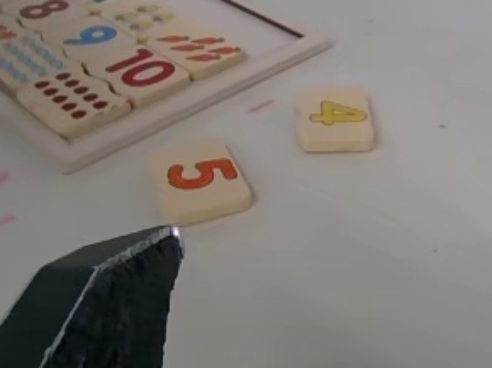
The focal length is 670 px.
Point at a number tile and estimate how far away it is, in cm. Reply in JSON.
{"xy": [201, 182], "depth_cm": 21.1}
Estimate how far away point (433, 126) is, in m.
0.245
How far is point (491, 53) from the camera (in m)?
0.287
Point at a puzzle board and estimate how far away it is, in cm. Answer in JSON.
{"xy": [272, 43], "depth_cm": 28.4}
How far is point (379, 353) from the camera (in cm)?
16.8
